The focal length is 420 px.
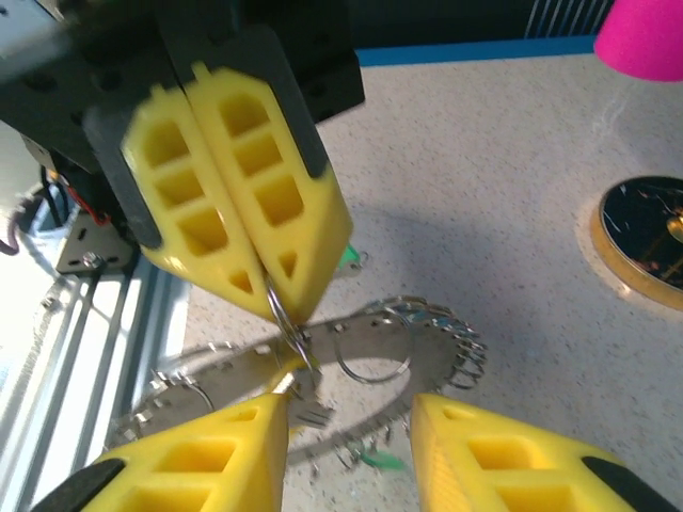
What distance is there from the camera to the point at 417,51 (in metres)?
0.642

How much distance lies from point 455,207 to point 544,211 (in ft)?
0.300

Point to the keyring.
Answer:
[448,321]

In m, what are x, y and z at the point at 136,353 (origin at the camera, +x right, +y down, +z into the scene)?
(-0.169, 0.076, 0.340)

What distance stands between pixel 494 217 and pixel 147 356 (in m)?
0.347

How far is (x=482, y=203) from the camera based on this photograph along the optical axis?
17.13 inches

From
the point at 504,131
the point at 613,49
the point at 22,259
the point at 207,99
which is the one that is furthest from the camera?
the point at 504,131

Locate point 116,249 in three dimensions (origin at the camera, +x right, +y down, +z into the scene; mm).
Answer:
(-214, -11, 392)

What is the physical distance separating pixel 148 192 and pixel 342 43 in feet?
0.268

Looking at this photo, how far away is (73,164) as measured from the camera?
0.350m

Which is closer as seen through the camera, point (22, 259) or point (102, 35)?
point (102, 35)

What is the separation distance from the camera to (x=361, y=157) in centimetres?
48.2

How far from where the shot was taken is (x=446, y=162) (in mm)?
475

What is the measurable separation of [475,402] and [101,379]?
288 mm

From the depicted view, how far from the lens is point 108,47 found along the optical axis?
106mm

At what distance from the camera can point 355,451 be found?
28.8 centimetres

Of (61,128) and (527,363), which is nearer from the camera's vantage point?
(61,128)

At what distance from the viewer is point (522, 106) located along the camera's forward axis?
0.541 meters
